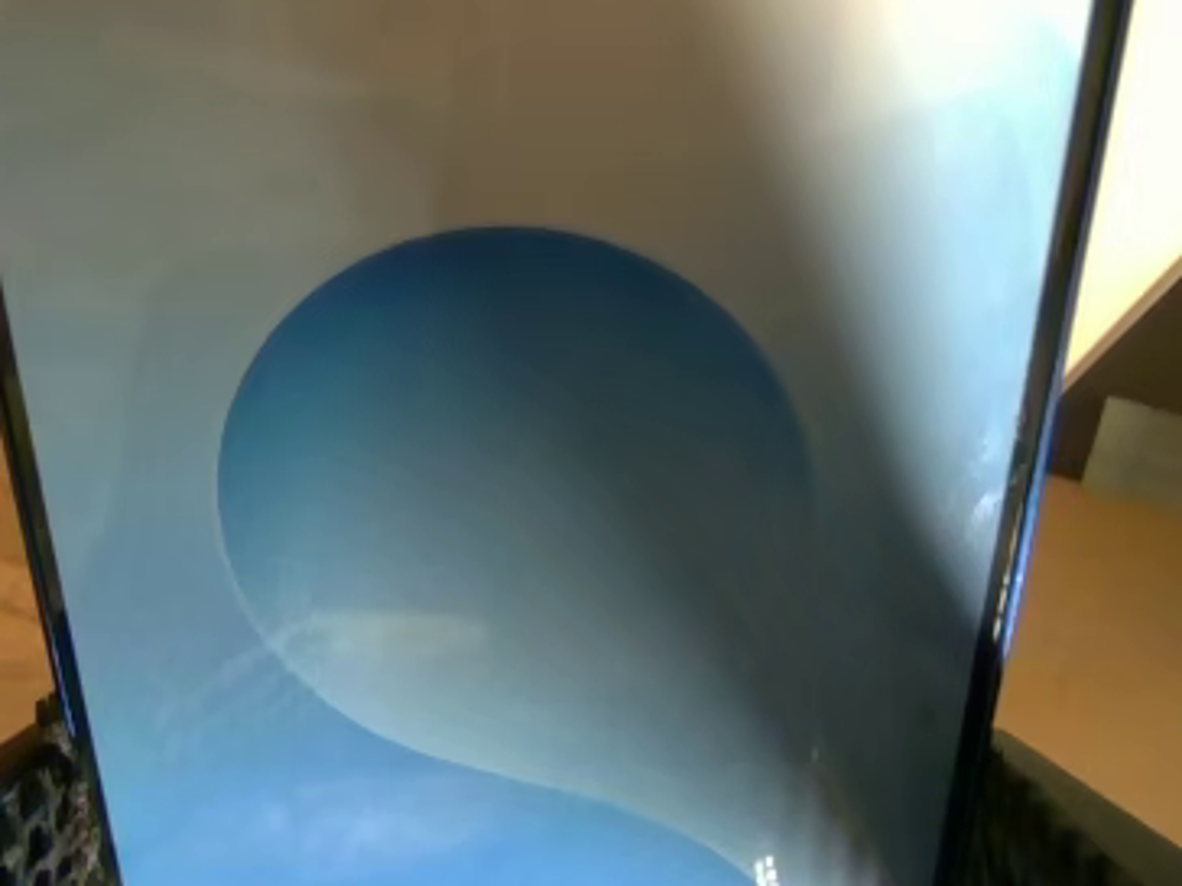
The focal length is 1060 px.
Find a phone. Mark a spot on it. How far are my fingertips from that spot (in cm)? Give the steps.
Where the fingertips would meet: pixel (516, 786), depth: about 9.5 cm
Phone: pixel (524, 154), depth: about 6.8 cm
Forward = object depth - fingertip depth = 6.8 - 9.5 = -2.7 cm
Right of the fingertips: about 0.1 cm
Down from the fingertips: about -5.0 cm
Distance = sqrt(forward^2 + right^2 + down^2) = sqrt((-2.7)^2 + 0.1^2 + (-5.0)^2) = 5.7 cm
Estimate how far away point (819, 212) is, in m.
0.07
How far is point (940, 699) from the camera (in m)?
0.08
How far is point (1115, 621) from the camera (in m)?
0.88
